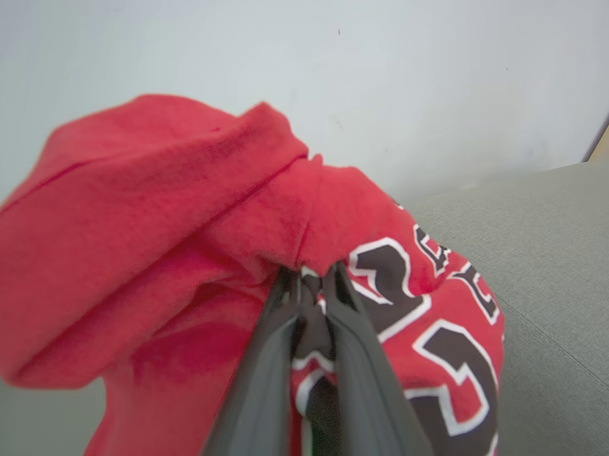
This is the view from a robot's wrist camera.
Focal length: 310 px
<question>Please report the distance between the lens and the spot at pixel (238, 77). (in inches) A rough figure will do.</question>
<answer>22</answer>
<question>Please report the distance between the lens and the spot at pixel (268, 185). (in inches) A rough figure will do.</question>
<answer>4</answer>
<question>Please report the distance between the lens and the spot at pixel (269, 221). (in inches) A rough figure will do.</question>
<answer>4</answer>
<question>Please report the distance between the lens and the spot at pixel (410, 146). (in inches) A rough figure will do.</question>
<answer>33</answer>
<question>Please report the distance between the lens and the spot at pixel (297, 31). (in inches) A rough figure will do.</question>
<answer>22</answer>
<question>Please report the distance between the lens and the spot at pixel (59, 81). (in inches) A rough figure will do.</question>
<answer>17</answer>
